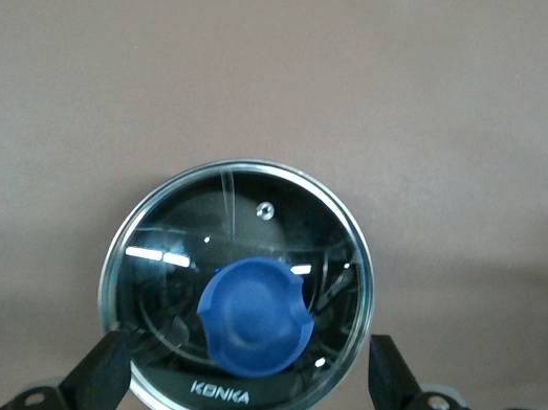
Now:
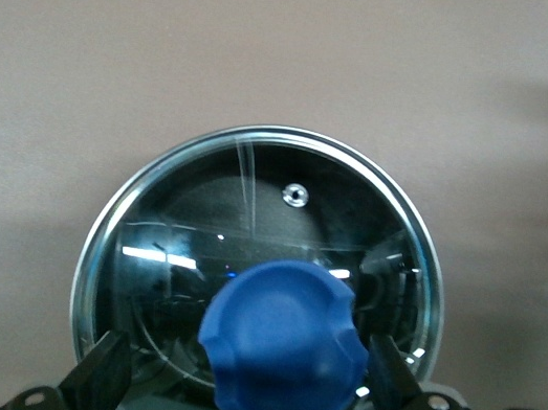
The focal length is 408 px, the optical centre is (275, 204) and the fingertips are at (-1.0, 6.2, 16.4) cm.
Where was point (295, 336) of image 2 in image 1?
[263, 310]
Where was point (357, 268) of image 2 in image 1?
[312, 265]
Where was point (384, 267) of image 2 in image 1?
[330, 264]
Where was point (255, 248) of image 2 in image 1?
[235, 249]
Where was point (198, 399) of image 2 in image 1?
[186, 367]
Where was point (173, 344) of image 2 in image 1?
[172, 322]
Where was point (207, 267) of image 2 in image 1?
[200, 263]
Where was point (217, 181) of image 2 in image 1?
[204, 196]
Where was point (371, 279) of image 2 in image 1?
[323, 273]
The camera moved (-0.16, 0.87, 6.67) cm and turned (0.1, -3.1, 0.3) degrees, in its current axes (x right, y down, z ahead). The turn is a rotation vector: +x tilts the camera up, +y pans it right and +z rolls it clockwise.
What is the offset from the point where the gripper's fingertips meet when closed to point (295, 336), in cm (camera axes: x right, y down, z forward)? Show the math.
Same point in image 1: (263, 310)
Lens distortion: small
With the camera's turn undone = (263, 310) rotated by (-0.1, 3.1, -0.3) degrees = (286, 311)
Parallax in y = 311 - 336 = -25 px
Pixels from centre = 311 - 204 = 107 px
Depth = (focal length * move down - pixels from centre * move ahead) / parallax = (408 * 0.87 - 107 * 6.67) / (-25) = (354.96 - 713.69) / (-25) = -358.73 / (-25) = 14.3 cm
Right of the camera = (x - centre x) * depth / focal length = (295 - 275) * 14.3 / 408 = 0.7 cm
Down from the camera = (y - centre y) * depth / focal length = (336 - 204) * 14.3 / 408 = 4.6 cm
From the fingertips = (right, down, depth) - fingertips = (0.7, 4.6, 14.3) - (-1.0, 6.2, 16.4) = (1.7, -1.6, -2.1) cm
Between the fingers? maybe
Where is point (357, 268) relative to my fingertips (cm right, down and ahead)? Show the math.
Same point in image 1: (312, 265)
Lens distortion: small
With the camera's turn undone = (312, 265) rotated by (-0.1, 3.1, -0.3) degrees = (335, 266)
Parallax in x = 335 - 357 = -22 px
Pixels from centre = 335 - 275 = 60 px
Depth = (focal length * move right - pixels from centre * move ahead) / parallax = (408 * (-0.16) - 60 * 6.67) / (-22) = (-65.28 - 400.2) / (-22) = -465.48 / (-22) = 21.2 cm
Right of the camera = (x - centre x) * depth / focal length = (357 - 275) * 21.2 / 408 = 4.3 cm
Down from the camera = (y - centre y) * depth / focal length = (268 - 204) * 21.2 / 408 = 3.3 cm
From the fingertips = (right, down, depth) - fingertips = (4.3, 3.3, 21.2) - (-1.0, 6.2, 16.4) = (5.3, -2.9, 4.8) cm
Between the fingers? no
